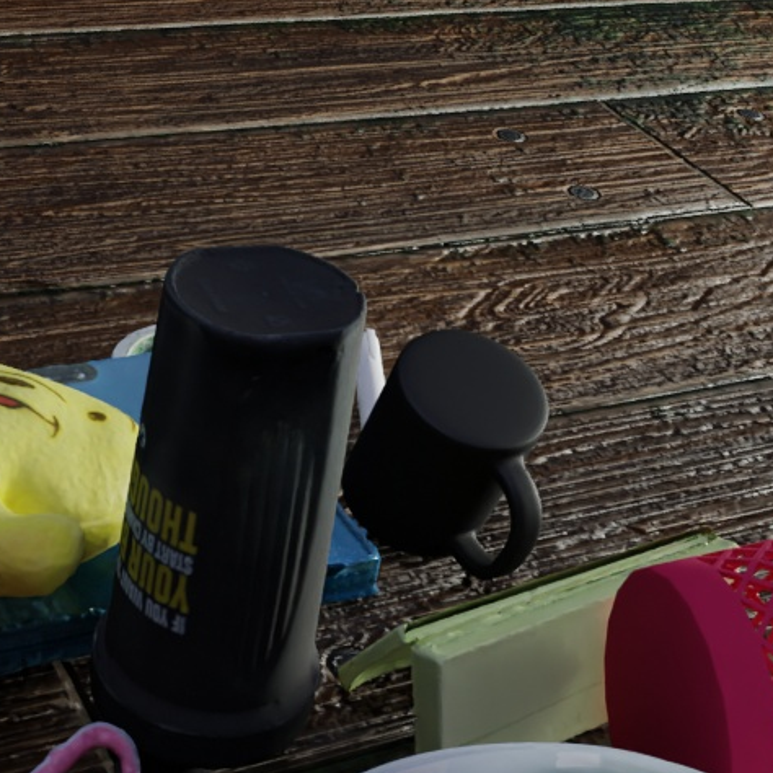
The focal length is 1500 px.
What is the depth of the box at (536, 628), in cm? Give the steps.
Edge pixels: (339, 671), (735, 545)
Actual size ≈ 18.7 cm
Size in pixels = sqrt((735 - 339)^2 + (671 - 545)^2) = 416 px
Distance = focal length * actual size / size in pixels = 1500 * 18.7 / 416 = 67.4 cm
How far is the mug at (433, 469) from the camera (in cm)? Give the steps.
Edge pixels: (466, 330), (468, 573)
Actual size ≈ 12.1 cm
Size in pixels = sqrt((468 - 466)^2 + (573 - 330)^2) = 243 px
Distance = focal length * actual size / size in pixels = 1500 * 12.1 / 243 = 74.7 cm
